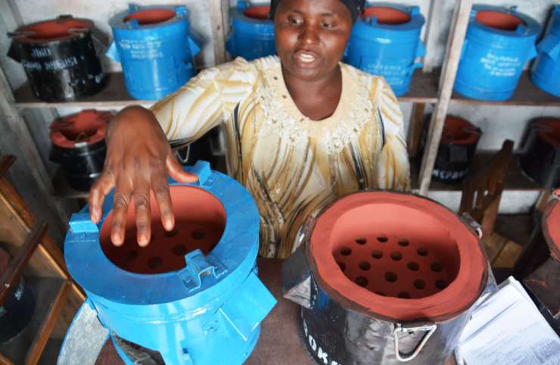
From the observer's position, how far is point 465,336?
0.87m

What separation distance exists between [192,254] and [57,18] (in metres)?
2.06

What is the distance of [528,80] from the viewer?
221 cm

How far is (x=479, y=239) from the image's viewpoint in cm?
75

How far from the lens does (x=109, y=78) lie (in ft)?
7.45

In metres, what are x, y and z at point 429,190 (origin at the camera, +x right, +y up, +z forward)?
(0.88, -0.05, 2.41)

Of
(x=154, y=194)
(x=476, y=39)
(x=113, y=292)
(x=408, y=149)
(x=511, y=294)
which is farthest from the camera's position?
(x=408, y=149)

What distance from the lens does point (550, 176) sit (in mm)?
2266

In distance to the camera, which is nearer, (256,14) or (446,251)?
(446,251)

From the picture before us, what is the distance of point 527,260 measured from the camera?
91cm

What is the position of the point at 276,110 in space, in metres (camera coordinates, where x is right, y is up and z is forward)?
(-0.01, 0.22, 1.26)

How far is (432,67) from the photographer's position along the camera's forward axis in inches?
91.0

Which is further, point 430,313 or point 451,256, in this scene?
point 451,256

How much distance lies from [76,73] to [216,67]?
1.07 m

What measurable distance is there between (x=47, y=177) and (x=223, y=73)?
1.64 metres

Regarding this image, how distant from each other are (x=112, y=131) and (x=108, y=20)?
1675 mm

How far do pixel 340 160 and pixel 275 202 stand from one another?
0.84 feet

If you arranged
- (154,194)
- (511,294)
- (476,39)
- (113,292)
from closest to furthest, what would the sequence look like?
(113,292) < (154,194) < (511,294) < (476,39)

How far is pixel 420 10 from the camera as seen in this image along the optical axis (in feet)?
7.11

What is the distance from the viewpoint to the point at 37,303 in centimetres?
172

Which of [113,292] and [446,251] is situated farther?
[446,251]

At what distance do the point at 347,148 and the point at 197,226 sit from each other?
24.5 inches

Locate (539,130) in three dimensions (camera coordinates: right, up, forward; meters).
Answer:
(1.45, 0.29, 2.28)
